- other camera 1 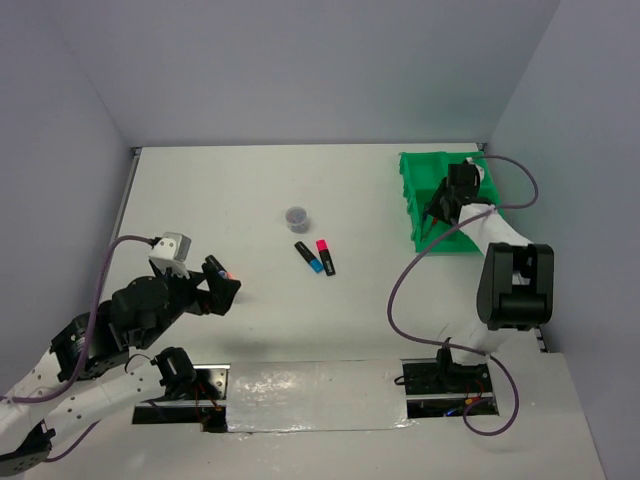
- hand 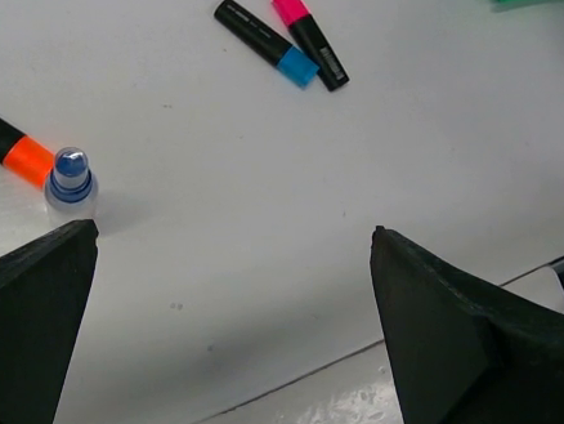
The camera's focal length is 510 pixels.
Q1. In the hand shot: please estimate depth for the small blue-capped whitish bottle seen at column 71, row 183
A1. 25.5 cm

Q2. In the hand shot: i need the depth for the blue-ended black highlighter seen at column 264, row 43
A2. 43.7 cm

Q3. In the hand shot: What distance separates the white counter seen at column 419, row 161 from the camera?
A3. 49.0 cm

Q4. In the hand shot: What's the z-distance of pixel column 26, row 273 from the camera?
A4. 10.3 cm

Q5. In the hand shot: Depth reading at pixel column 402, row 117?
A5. 49.3 cm

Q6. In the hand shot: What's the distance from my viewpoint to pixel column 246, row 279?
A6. 40.2 cm

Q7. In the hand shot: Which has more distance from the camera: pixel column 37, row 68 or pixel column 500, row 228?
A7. pixel column 500, row 228

